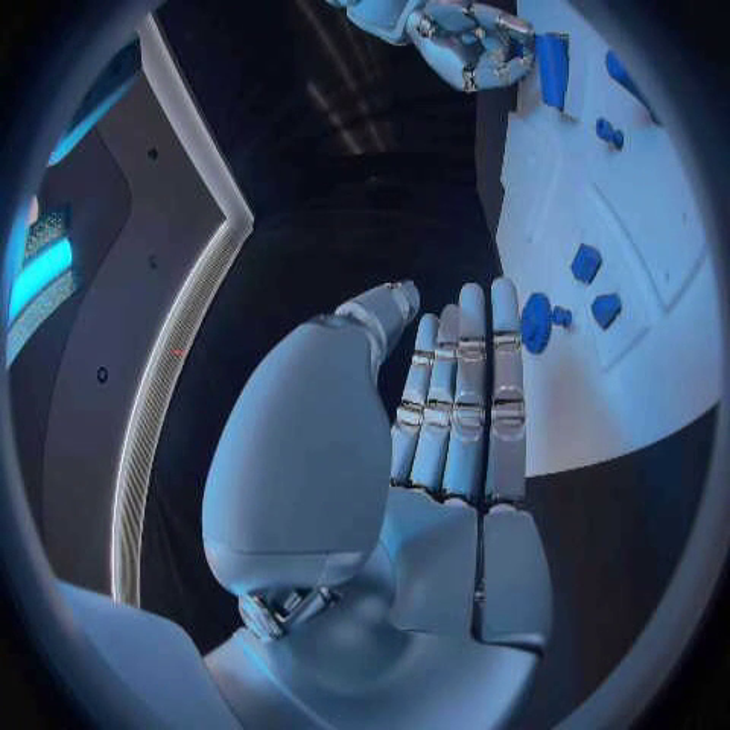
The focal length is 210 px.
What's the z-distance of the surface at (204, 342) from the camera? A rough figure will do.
Approx. 111 cm.
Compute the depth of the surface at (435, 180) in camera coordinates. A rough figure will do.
Approx. 101 cm.
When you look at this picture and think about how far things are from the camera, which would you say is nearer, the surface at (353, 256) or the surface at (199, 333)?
The surface at (353, 256).
